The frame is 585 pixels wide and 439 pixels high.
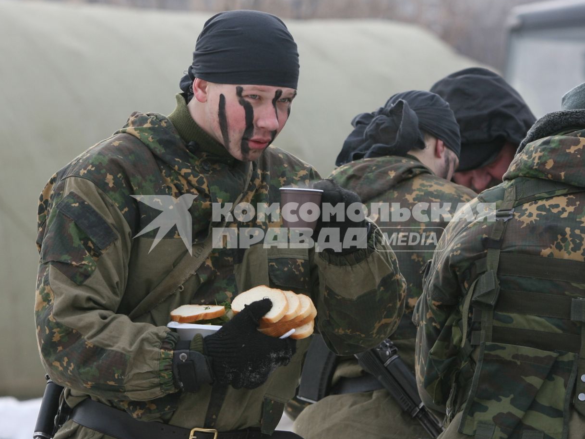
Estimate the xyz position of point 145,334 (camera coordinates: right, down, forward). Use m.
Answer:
(-0.34, 0.27, 4.70)

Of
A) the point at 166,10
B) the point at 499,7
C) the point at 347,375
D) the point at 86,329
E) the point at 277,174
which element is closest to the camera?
the point at 86,329

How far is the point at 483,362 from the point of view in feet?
16.3

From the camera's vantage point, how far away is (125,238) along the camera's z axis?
4988 mm

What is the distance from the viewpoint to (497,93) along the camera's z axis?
7967 millimetres

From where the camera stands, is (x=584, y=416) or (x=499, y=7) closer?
(x=584, y=416)

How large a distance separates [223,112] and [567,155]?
89 cm

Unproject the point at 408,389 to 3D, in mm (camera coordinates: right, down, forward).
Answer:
(373, 545, 6479)

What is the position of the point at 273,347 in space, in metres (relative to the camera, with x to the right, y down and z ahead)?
(-0.04, 0.30, 4.72)

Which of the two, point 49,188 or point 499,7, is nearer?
point 49,188

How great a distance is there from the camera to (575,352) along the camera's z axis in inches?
190

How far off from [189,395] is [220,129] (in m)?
0.71

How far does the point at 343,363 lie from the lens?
6.90 m

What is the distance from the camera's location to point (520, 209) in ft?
16.5

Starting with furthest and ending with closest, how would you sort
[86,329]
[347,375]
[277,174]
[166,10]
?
1. [166,10]
2. [347,375]
3. [277,174]
4. [86,329]

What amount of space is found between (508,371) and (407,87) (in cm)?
2082

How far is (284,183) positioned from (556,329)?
1063mm

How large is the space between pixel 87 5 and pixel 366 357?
1668 centimetres

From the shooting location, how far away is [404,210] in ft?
22.0

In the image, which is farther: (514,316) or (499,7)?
(499,7)

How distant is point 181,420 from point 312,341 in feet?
6.89

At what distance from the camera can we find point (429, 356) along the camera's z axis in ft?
17.4

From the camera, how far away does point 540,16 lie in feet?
69.7
